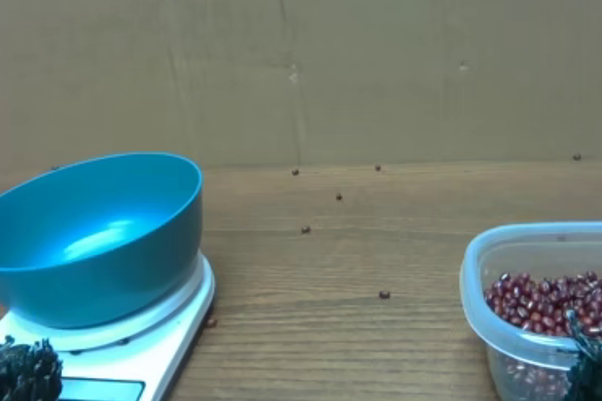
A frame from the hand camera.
If the robot moves its gripper to the left, does the gripper head away from the blue bowl at (70,278)? Write 1 for yes and 0 for no.
0
If the white scale at (120,356) were slid to the blue bowl at (70,278), which way would it move in the image, down or up?
up
Horizontal centring check: should the white scale at (120,356) move left or right, with the camera held still?
right
